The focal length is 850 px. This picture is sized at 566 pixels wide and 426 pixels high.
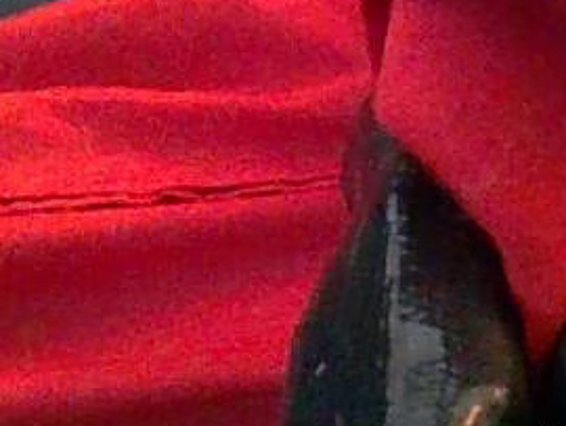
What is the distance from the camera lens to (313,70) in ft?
0.367

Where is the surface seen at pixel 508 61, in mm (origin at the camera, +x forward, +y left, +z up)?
(62, -17, 11)

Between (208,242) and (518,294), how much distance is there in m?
0.052

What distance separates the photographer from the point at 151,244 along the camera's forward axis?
0.353 ft

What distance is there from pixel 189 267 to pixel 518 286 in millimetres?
53

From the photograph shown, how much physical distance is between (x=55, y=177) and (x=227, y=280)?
0.028 meters

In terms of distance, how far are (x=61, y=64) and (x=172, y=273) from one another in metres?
0.043

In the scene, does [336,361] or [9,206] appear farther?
[9,206]

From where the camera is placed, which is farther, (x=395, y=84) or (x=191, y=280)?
(x=191, y=280)

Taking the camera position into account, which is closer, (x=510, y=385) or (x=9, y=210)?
(x=510, y=385)

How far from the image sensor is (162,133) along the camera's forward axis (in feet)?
0.388

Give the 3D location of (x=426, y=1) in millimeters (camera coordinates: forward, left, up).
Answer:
(65, -11, 17)

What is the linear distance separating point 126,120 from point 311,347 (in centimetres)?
6.7

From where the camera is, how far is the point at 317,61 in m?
0.112

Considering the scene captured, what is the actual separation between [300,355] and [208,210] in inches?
1.88

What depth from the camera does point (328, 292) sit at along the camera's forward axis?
64 millimetres

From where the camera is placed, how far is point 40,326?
0.109 metres

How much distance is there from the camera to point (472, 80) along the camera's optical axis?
0.064m

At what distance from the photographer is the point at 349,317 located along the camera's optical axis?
0.200 ft

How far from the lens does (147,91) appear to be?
0.123 m

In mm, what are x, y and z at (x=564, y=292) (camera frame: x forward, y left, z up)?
(61, -21, -6)
